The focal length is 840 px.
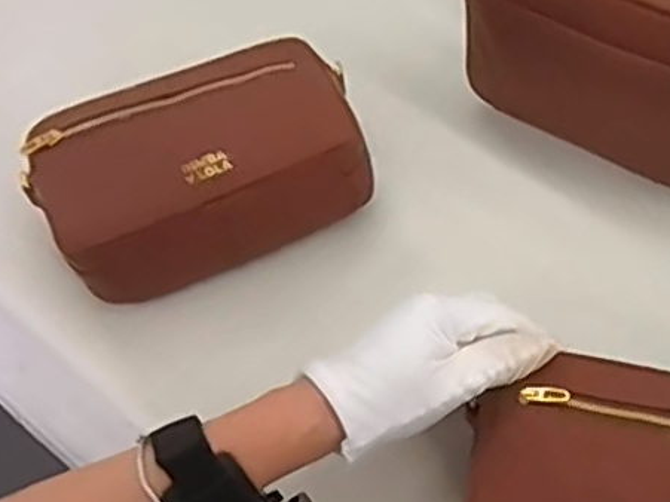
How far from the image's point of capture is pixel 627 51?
0.486 m

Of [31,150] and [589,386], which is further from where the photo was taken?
[31,150]

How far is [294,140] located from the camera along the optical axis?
52.0 centimetres

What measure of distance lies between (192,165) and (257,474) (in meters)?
0.199

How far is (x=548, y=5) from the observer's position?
0.505 meters

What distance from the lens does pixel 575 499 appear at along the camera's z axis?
1.227 feet

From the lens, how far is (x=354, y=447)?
39.4 centimetres

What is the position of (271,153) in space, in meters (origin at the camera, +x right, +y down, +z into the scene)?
(-0.035, -0.055, 0.517)

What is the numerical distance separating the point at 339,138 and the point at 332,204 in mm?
45

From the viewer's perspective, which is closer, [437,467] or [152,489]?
[152,489]

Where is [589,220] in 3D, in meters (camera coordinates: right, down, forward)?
(0.168, -0.021, 0.544)

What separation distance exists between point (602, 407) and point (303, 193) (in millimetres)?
231

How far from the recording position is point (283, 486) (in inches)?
17.26

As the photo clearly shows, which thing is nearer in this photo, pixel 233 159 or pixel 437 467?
pixel 437 467

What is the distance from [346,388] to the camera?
39.9 centimetres

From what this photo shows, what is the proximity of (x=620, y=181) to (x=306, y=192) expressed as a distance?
0.683ft

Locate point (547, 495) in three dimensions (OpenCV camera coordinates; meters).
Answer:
(0.101, 0.117, 0.381)

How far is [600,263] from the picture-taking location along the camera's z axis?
52.8cm

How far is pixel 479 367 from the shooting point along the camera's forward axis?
408 millimetres

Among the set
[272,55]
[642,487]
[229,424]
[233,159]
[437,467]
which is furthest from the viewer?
[272,55]

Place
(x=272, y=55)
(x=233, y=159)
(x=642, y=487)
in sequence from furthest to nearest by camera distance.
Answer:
(x=272, y=55) → (x=233, y=159) → (x=642, y=487)

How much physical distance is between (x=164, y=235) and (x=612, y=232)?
0.279 metres

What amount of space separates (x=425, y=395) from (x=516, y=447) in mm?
53
